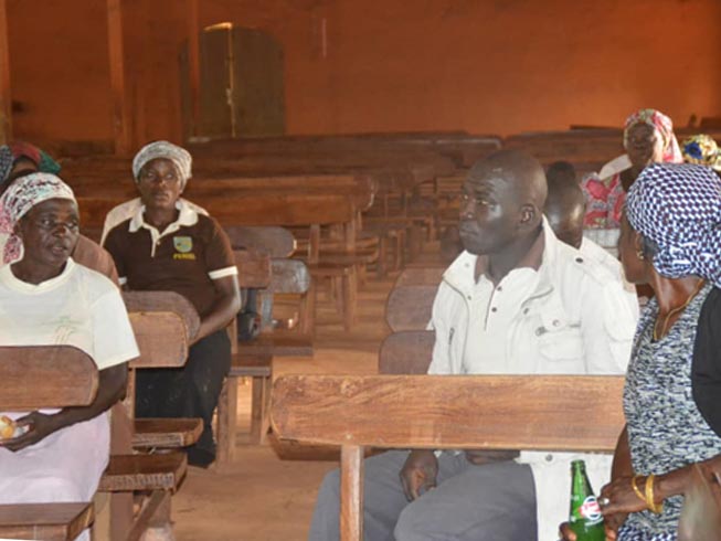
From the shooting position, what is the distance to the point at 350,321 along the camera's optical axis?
8.98 metres

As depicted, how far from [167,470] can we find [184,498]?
1472 mm

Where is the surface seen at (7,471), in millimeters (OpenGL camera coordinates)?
(-889, -507, -3424)

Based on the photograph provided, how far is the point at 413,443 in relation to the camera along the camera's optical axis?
9.10 ft

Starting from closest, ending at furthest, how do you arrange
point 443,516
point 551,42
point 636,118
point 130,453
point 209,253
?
point 443,516
point 130,453
point 209,253
point 636,118
point 551,42

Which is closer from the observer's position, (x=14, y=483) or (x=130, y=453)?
(x=14, y=483)

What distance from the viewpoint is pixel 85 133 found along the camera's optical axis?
1936cm

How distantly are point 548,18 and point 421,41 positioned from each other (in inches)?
74.5

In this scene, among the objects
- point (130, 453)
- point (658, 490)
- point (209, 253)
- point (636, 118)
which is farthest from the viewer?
point (636, 118)

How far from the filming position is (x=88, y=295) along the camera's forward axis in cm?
366

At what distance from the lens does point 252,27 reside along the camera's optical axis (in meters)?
19.7

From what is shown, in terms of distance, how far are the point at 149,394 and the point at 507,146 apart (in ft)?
30.4

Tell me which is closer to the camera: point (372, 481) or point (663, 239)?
point (663, 239)

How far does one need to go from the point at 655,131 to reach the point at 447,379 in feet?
12.8

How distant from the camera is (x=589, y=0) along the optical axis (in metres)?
19.9

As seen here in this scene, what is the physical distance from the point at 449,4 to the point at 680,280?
18.0 metres

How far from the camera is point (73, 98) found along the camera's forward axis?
19.4 metres

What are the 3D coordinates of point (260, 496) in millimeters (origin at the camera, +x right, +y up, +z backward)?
(-378, -850, -5121)

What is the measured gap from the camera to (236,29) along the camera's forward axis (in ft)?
64.2

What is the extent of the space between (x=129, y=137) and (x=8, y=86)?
8.59 m

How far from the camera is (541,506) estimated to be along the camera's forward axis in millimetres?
2971

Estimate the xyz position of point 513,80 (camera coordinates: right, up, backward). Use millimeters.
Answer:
(2274, 2822, -20156)

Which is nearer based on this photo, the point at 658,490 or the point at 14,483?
the point at 658,490
